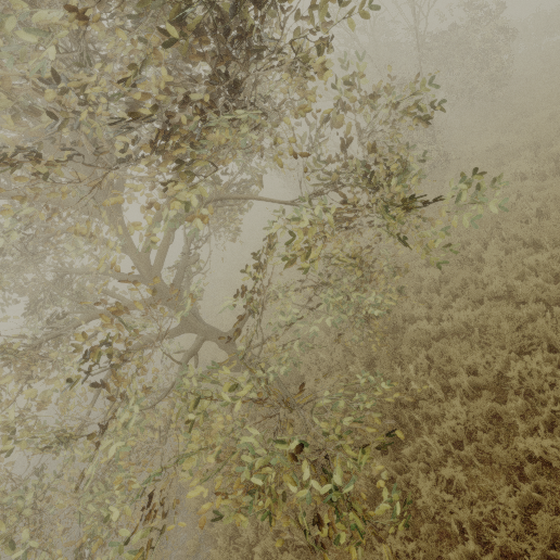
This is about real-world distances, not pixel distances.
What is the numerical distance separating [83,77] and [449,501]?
7557 mm

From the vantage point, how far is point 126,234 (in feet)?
22.9

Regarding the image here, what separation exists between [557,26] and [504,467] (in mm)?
23540

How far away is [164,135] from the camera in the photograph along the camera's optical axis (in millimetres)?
3168

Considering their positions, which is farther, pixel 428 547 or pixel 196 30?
pixel 428 547

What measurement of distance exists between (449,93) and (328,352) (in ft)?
45.0

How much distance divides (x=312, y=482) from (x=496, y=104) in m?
17.7

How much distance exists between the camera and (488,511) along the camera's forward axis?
200 inches

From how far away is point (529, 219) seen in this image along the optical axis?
8872 mm

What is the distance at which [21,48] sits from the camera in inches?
97.4

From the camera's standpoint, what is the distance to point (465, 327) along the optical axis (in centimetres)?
800

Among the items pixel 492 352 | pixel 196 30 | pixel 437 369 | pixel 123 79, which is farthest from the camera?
pixel 437 369

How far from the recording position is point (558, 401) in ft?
19.1

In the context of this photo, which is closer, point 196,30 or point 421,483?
point 196,30

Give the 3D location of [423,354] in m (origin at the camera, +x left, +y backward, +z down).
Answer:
(-3.13, -7.52, 1.57)

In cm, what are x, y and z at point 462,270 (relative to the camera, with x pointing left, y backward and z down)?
(-456, -842, -26)

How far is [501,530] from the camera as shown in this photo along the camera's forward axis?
15.6 feet

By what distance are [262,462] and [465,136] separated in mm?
16496

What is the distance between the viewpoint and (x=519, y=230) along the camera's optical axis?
347 inches

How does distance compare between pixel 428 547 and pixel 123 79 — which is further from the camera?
pixel 428 547

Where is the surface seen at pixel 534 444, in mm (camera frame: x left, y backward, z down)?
(-3676, -5033, 2341)

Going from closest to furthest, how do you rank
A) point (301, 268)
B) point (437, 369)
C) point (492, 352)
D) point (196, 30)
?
point (196, 30)
point (301, 268)
point (492, 352)
point (437, 369)

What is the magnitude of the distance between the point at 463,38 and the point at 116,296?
1827 centimetres
